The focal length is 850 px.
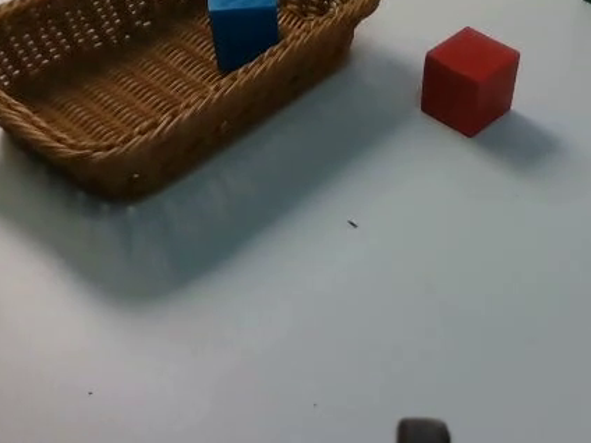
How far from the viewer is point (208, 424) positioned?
1.481 feet

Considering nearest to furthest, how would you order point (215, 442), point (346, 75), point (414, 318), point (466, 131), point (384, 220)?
point (215, 442)
point (414, 318)
point (384, 220)
point (466, 131)
point (346, 75)

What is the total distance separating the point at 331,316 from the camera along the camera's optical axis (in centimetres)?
50.1

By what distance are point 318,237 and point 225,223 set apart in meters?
0.063

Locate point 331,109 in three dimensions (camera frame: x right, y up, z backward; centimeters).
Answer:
(2.7, 8.5, -64.6)

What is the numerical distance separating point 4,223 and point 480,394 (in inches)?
12.76

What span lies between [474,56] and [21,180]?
32.7 centimetres

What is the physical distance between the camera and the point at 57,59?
670 millimetres

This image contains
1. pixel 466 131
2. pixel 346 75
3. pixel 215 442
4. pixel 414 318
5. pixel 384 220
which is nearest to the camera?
pixel 215 442

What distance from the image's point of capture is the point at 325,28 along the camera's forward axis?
608mm

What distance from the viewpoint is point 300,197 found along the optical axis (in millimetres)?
577

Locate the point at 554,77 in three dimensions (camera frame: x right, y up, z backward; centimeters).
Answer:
(20.4, 11.4, -66.7)

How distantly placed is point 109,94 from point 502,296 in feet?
1.094

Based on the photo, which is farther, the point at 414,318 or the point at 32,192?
the point at 32,192

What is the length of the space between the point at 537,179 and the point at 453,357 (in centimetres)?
16.9

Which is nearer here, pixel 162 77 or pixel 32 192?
pixel 32 192

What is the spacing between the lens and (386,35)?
71.6cm

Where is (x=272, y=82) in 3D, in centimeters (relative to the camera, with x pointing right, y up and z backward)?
(-1.6, 10.0, -61.9)

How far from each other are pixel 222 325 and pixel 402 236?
0.132 metres

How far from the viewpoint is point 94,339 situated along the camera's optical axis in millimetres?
497

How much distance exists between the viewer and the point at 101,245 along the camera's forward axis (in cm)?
55.1

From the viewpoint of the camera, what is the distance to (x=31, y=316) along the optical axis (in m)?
0.511

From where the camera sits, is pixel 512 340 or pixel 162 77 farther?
pixel 162 77
